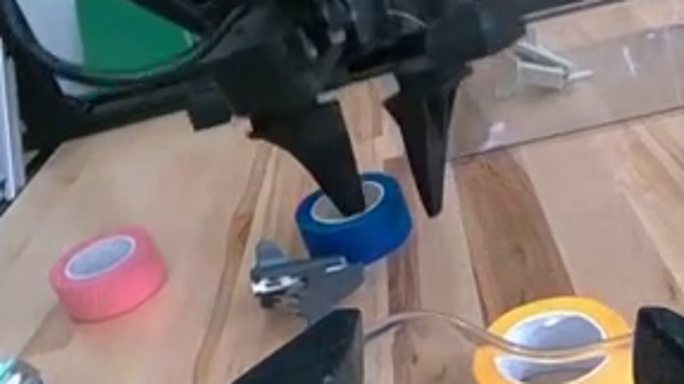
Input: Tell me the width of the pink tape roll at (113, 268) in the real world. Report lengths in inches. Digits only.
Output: 2.3
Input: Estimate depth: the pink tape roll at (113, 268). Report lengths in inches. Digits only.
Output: 16.9
